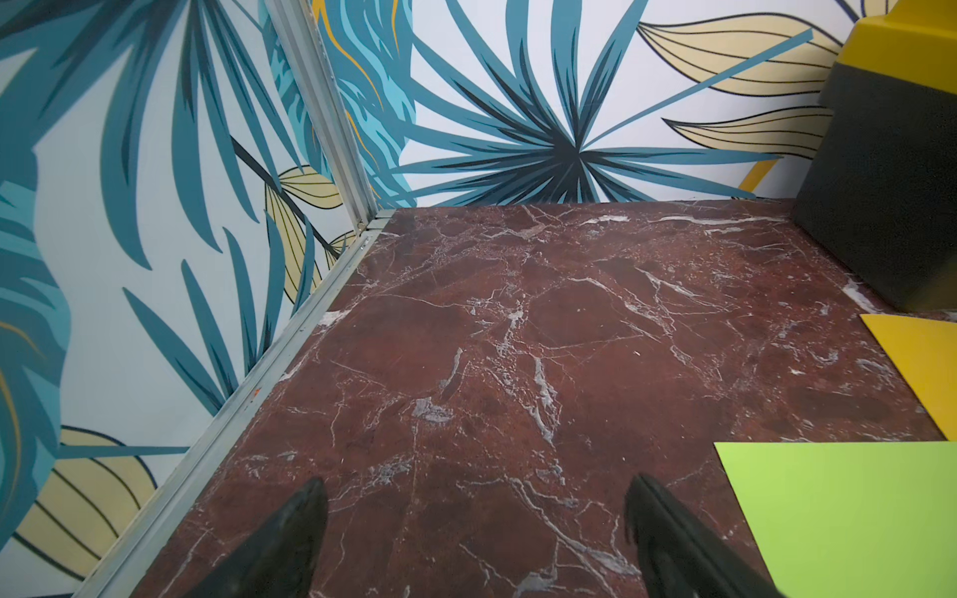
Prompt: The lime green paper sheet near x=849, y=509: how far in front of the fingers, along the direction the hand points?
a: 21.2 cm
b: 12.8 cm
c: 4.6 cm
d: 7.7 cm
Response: c

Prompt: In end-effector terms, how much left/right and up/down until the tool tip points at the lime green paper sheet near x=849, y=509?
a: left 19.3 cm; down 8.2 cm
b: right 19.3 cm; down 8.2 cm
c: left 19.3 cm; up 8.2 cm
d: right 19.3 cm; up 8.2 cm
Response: b

